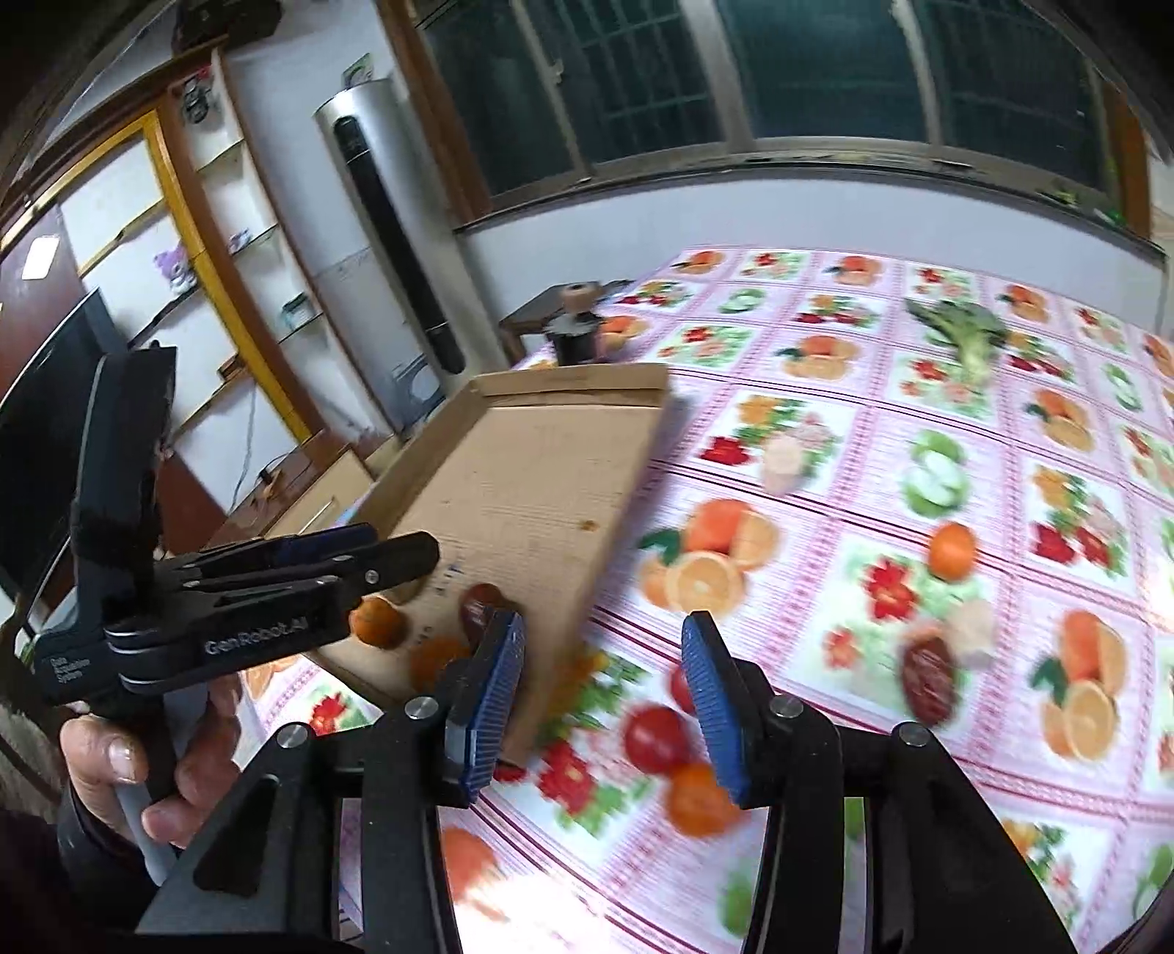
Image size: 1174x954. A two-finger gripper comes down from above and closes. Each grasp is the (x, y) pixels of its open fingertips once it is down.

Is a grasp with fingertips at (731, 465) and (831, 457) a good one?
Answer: Yes

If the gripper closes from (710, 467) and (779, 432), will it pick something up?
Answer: No

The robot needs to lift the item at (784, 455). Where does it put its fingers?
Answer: [[747, 473], [820, 474]]

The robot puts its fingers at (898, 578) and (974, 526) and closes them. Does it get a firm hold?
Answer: Yes

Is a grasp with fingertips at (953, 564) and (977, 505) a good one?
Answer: No

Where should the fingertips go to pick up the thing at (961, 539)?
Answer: [[911, 539], [985, 581]]

